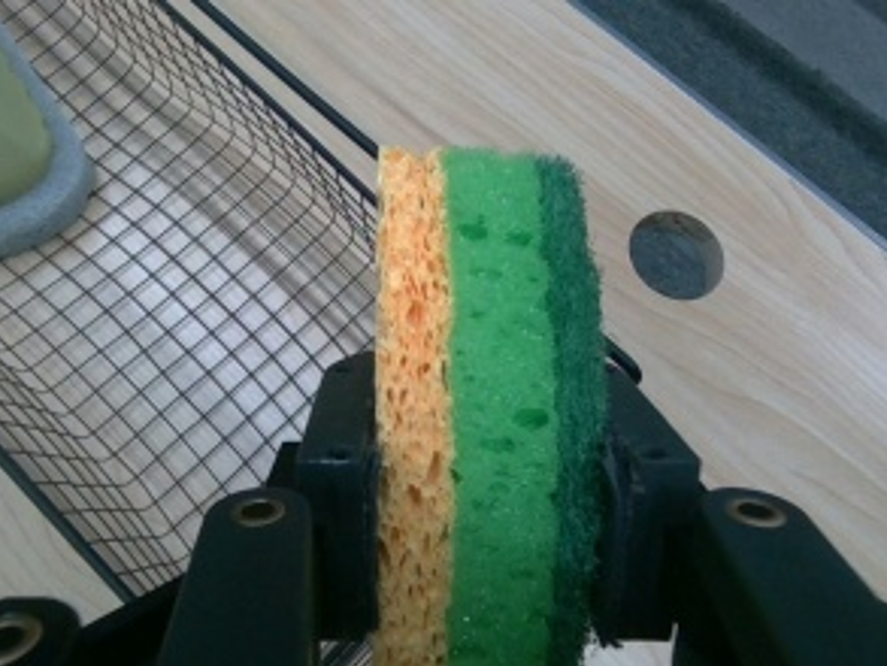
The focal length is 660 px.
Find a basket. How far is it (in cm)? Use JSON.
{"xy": [128, 349], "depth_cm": 28.4}
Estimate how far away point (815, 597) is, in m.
0.058
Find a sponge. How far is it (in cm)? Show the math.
Pixel: (488, 343)
Edge pixels: (378, 435), (599, 437)
Size in pixels = √((599 - 378)² + (437 - 435)²) = 221 px
Real size ≈ 2.6 cm
Distance from the camera = focal length · real size / size in pixels = 660 · 2.6 / 221 = 7.8 cm
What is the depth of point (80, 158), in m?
0.290
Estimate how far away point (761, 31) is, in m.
1.195
